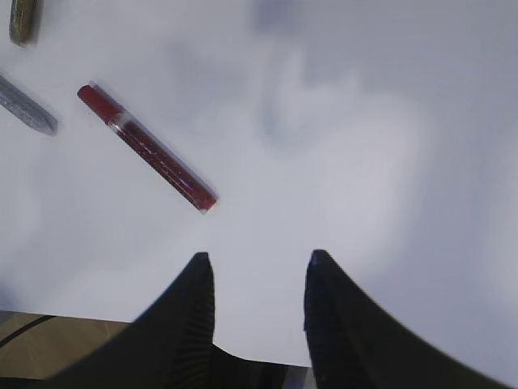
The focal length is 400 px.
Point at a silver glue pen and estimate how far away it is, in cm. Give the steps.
Location: (25, 109)
Edge pixels: (17, 118), (32, 98)
Apparent span = sqrt((32 - 17)^2 + (118 - 98)^2) = 25 px
Actual span ≈ 2.0 cm
Distance from the camera = focal length * actual span / apparent span = 400 * 2.0 / 25 = 32.0 cm
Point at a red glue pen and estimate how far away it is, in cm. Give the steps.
Location: (150, 151)
Edge pixels: (83, 86), (213, 206)
Apparent span = sqrt((213 - 83)^2 + (206 - 86)^2) = 177 px
Actual span ≈ 13.1 cm
Distance from the camera = focal length * actual span / apparent span = 400 * 13.1 / 177 = 29.6 cm
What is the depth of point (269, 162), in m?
0.276
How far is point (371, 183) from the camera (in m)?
0.258
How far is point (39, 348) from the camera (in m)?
1.605
